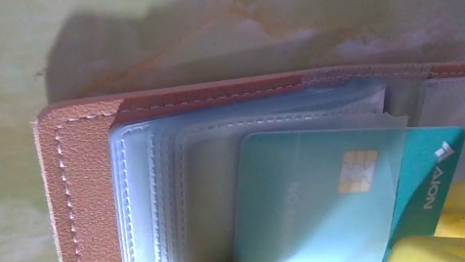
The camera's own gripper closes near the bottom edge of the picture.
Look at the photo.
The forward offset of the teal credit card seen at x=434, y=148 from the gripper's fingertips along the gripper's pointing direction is 1.2 centimeters.
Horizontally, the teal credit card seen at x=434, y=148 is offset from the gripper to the right.
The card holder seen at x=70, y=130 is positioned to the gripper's left.
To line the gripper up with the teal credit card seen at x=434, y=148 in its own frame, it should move 4.8 centimeters right and 2.6 centimeters up.
